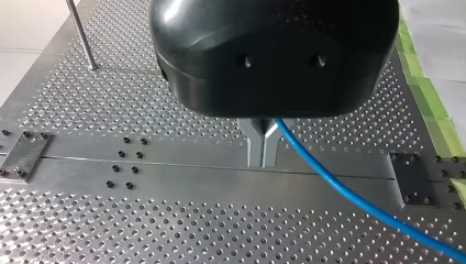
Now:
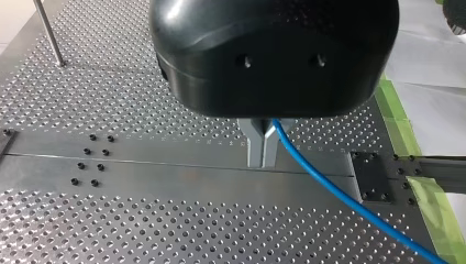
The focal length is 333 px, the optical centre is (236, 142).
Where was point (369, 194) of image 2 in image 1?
[412, 197]
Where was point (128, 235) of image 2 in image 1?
[163, 239]
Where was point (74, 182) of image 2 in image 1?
[109, 184]
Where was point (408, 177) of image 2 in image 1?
[452, 180]
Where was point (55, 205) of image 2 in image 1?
[91, 207]
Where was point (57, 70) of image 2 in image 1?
[90, 74]
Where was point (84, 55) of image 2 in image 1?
[115, 58]
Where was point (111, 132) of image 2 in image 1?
[144, 134]
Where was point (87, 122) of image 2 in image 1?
[120, 125]
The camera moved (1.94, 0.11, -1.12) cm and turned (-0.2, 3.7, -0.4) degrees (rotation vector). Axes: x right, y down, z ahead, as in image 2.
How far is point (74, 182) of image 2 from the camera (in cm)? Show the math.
Match in image 1: (109, 184)
Lens distortion: small
With the camera's turn undone = (109, 184) rotated by (0.2, -3.7, 0.4) degrees = (83, 183)
Parallax in x = 83 − 74 = 9 px, too small to triangulate
Estimated depth ≈ 51.5 cm
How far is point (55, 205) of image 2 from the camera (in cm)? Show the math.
Match in image 1: (91, 207)
Lens distortion: small
With the camera's turn undone = (91, 207) rotated by (0.2, -3.7, 0.4) degrees = (64, 207)
Parallax in x = 64 − 55 = 9 px, too small to triangulate
Estimated depth ≈ 48.7 cm
